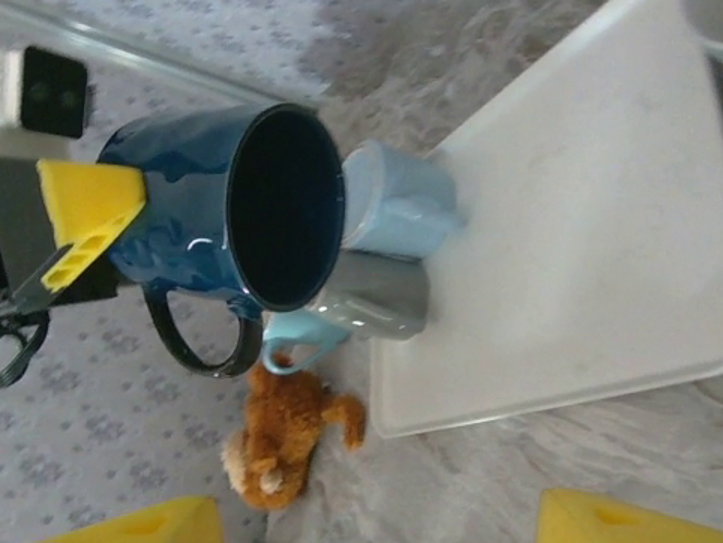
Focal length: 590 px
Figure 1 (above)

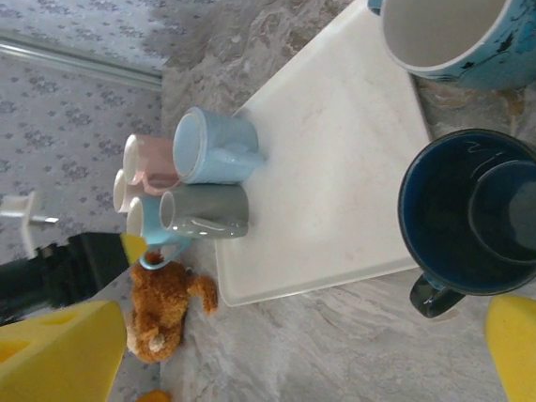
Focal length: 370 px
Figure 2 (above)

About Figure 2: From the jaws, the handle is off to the right as seen in the photo.
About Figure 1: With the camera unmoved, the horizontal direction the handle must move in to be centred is right.
